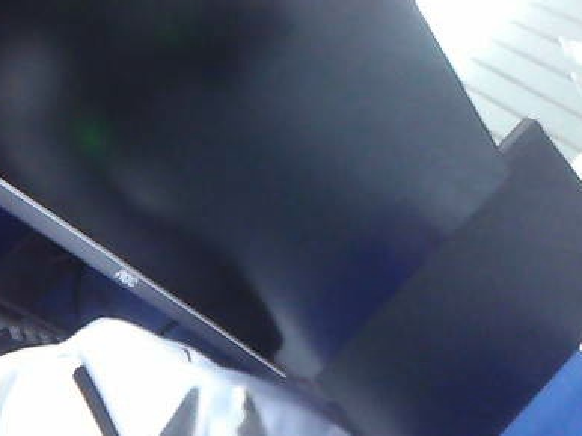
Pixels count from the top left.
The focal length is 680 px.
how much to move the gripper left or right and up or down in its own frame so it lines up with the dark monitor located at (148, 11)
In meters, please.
0.097 meters left, 0.092 meters down
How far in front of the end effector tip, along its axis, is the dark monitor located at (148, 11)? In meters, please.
0.413 meters
